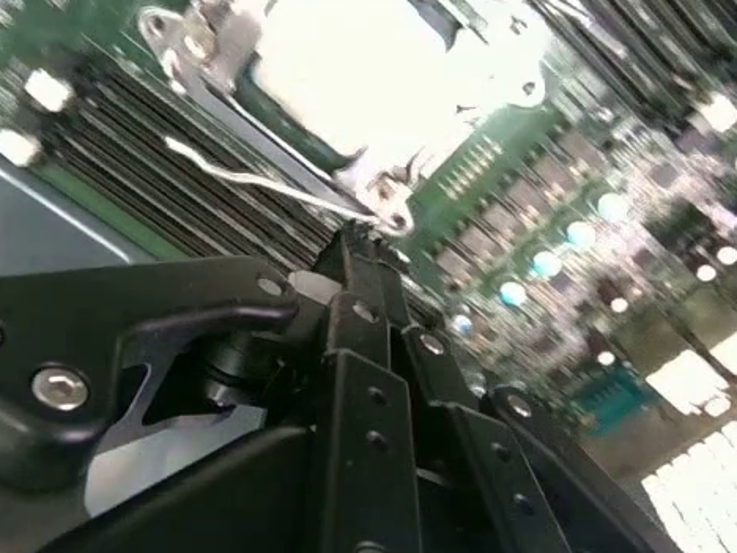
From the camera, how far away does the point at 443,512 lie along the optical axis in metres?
0.09

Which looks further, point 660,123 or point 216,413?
point 660,123

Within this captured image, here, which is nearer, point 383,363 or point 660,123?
point 383,363

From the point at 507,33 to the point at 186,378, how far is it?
0.440ft

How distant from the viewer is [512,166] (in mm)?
201

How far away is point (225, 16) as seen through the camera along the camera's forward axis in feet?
0.56

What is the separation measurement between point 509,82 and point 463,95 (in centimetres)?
1.3

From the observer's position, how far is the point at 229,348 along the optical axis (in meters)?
0.10

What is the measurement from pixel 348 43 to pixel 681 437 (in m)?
0.17

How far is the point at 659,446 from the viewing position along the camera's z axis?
0.22 m

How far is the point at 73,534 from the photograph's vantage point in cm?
5.7

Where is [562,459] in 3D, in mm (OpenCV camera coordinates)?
(33, 31, 107)

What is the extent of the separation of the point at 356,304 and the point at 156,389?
0.144ft

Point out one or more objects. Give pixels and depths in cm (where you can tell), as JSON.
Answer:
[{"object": "thin wire lever", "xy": [248, 178]}, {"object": "cpu", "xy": [358, 46], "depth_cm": 17.4}]

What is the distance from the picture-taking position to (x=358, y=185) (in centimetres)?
19.4

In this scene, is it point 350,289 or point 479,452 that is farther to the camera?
point 350,289

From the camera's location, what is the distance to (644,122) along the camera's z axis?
0.646ft

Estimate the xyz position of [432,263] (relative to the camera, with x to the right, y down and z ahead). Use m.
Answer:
(0.021, -0.004, 0.216)
